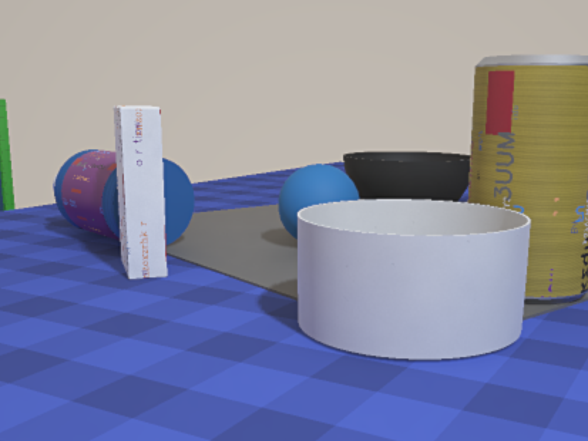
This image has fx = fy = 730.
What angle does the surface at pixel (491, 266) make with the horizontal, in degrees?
90
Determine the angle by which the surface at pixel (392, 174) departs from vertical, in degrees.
12
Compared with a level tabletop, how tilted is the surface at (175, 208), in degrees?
90
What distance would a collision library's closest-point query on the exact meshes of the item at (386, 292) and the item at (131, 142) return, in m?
0.105
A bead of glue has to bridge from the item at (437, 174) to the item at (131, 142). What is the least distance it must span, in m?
0.163
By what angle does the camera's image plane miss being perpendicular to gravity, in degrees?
81
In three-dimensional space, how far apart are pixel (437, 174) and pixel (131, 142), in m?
0.232
